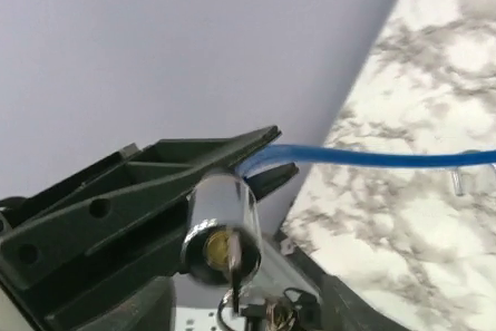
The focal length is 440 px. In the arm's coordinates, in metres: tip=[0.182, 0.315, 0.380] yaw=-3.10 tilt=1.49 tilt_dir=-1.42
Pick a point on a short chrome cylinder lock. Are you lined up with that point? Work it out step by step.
Short chrome cylinder lock: at (221, 225)
Going straight down, the gripper lands at: (247, 287)
Offset right in the picture ≈ 0.021 m (as if seen from straight overhead; perspective puts the point's pixel left of the landing spot)
Offset up in the picture ≈ 0.005 m
Picture right, in the arm's axes = (cos(yaw), sin(yaw)) = (cos(-3.10), sin(-3.10)) = (-0.999, -0.042)
Picture up, in the arm's axes = (-sin(yaw), cos(yaw)) = (0.042, -0.999)
Move = offset right × picture right + offset up × picture up = 0.021 × (-0.999, -0.042) + 0.005 × (0.042, -0.999) = (-0.021, -0.006) m
Goal = tip + move = (0.182, 0.315) + (-0.021, -0.006) = (0.161, 0.309) m
Length of the move = √((-0.021)² + (-0.006)²) = 0.022 m
Lined up (within 0.02 m)? 0.022 ≥ 0.02, so no
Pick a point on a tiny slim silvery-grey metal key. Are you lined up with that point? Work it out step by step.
Tiny slim silvery-grey metal key: at (233, 270)
Going straight down, the gripper lands at: (247, 287)
Offset right in the picture ≈ 0.016 m (as if seen from straight overhead; perspective puts the point's pixel left of the landing spot)
Offset up in the picture ≈ -0.005 m (as if seen from straight overhead; perspective puts the point's pixel above the landing spot)
Picture right, in the arm's axes = (cos(yaw), sin(yaw)) = (cos(-3.10), sin(-3.10)) = (-0.999, -0.042)
Picture up, in the arm's axes = (-sin(yaw), cos(yaw)) = (0.042, -0.999)
Move = offset right × picture right + offset up × picture up = 0.016 × (-0.999, -0.042) + (-0.005) × (0.042, -0.999) = (-0.016, 0.004) m
Goal = tip + move = (0.182, 0.315) + (-0.016, 0.004) = (0.166, 0.319) m
Length of the move = √((-0.016)² + 0.004²) = 0.016 m
Lined up (within 0.02 m)? 0.016 < 0.02, so yes
